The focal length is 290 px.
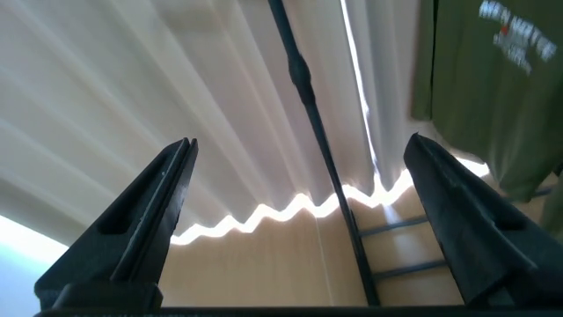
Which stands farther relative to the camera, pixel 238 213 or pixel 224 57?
pixel 238 213

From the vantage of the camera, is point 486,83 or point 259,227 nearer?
point 486,83

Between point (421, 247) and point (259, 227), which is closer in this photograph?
point (421, 247)

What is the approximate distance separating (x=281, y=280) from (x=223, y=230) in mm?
382

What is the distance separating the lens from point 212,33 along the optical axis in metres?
0.685

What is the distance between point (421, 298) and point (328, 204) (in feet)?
1.534

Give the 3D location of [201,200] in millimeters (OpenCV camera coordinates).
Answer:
(-313, 179, 1205)

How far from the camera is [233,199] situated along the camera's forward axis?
1206 millimetres

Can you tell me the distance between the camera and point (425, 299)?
898 millimetres

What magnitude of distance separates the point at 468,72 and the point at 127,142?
93.5 cm

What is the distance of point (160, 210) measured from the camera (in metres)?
0.116

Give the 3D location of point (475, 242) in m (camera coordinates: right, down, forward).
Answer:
(0.074, 0.032, 0.106)

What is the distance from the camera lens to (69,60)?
694mm

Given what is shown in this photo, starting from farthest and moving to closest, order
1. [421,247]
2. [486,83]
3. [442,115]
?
[421,247]
[442,115]
[486,83]

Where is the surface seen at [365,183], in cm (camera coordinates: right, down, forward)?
(34.8, 10.3, 113.4)

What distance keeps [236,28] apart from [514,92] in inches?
22.29

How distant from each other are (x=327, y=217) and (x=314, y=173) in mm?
244

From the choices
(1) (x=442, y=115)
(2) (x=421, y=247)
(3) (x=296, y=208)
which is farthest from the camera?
(3) (x=296, y=208)

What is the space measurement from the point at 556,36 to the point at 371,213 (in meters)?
0.839

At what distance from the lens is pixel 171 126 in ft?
2.908

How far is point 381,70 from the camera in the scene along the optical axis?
30.02 inches

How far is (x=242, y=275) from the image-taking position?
1185 mm

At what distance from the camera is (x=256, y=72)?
29.40 inches
